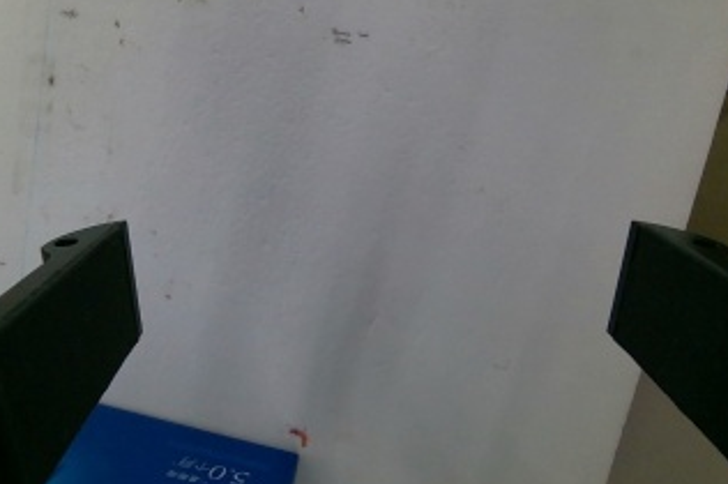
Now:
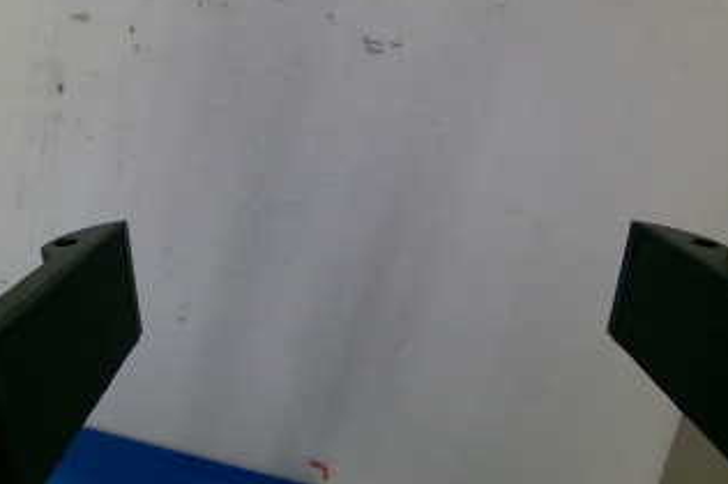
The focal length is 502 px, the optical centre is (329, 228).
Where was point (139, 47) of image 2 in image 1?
[124, 41]
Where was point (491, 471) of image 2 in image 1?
[460, 437]
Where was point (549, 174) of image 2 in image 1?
[509, 155]
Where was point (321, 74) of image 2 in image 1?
[294, 64]
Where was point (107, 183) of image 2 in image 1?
[96, 169]
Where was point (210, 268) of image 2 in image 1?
[194, 248]
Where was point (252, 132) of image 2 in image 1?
[230, 119]
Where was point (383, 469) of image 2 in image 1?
[358, 436]
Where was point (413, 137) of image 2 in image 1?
[381, 122]
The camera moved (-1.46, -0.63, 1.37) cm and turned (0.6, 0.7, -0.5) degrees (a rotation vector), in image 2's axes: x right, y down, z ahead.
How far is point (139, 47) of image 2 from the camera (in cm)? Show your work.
Match in image 1: (124, 41)
Lens distortion: small
Without the rotation = (124, 41) rotated by (-0.6, -0.7, 0.5) degrees = (119, 44)
Parallax in x = 119 - 139 = -20 px
Pixels from centre = 119 - 329 = -210 px
Depth = (focal length * move right - pixels from centre * move ahead) / parallax = (502 * (-1.46) - (-210) * 1.37) / (-20) = (-732.92 - (-287.7)) / (-20) = -445.22 / (-20) = 22.3 cm
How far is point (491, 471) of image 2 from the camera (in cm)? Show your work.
Match in image 1: (460, 437)
Lens distortion: small
Without the rotation = (460, 437) rotated by (-0.6, -0.7, 0.5) degrees = (452, 444)
Parallax in x = 452 - 491 = -39 px
Pixels from centre = 452 - 329 = 123 px
Depth = (focal length * move right - pixels from centre * move ahead) / parallax = (502 * (-1.46) - 123 * 1.37) / (-39) = (-732.92 - 168.51) / (-39) = -901.43 / (-39) = 23.1 cm
